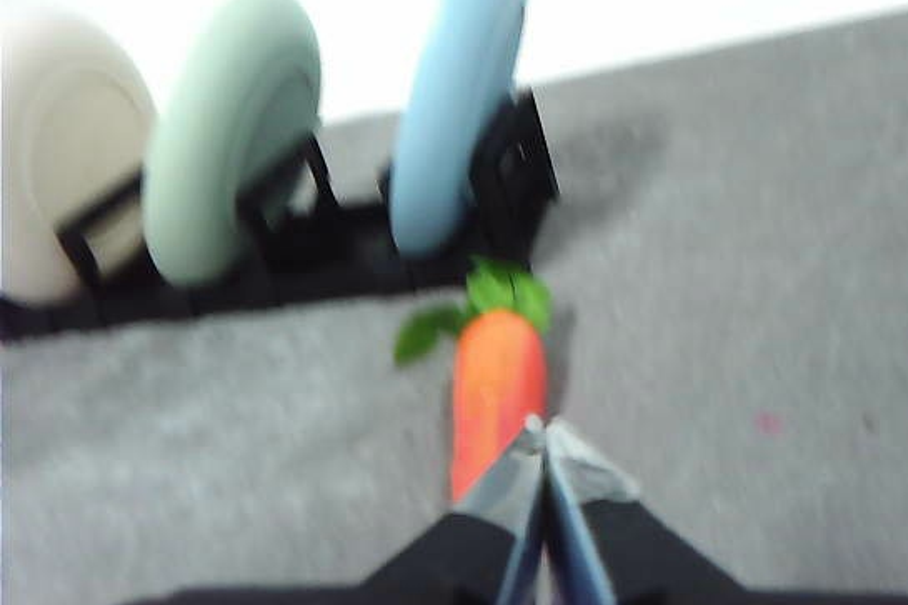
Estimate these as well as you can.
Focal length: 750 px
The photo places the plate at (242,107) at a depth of 42.1 centimetres.
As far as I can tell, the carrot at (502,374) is 31.7 centimetres from the camera.
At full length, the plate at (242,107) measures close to 17.5 centimetres.
